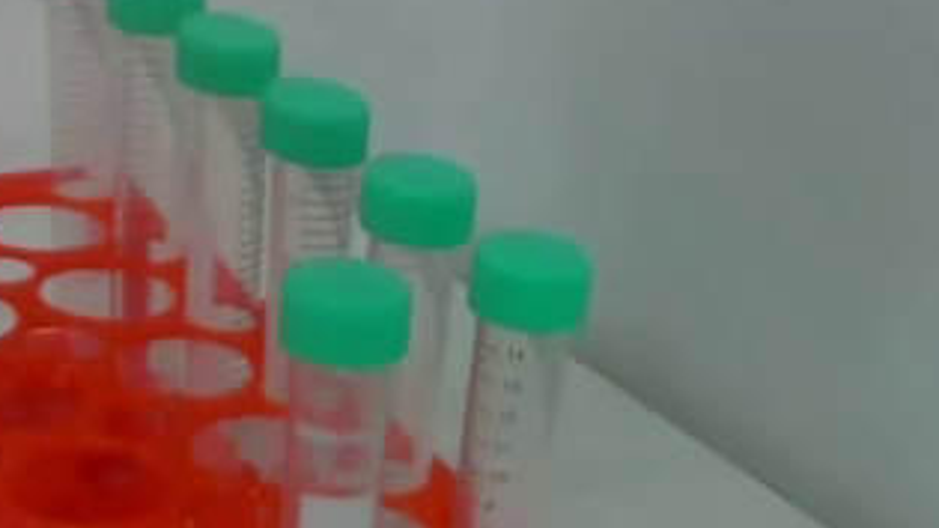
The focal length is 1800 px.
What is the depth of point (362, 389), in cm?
29.3
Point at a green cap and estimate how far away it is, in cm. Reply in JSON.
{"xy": [415, 201], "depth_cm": 32.5}
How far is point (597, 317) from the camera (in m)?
0.55
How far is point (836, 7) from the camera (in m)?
0.44
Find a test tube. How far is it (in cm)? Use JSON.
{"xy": [344, 305], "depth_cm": 28.4}
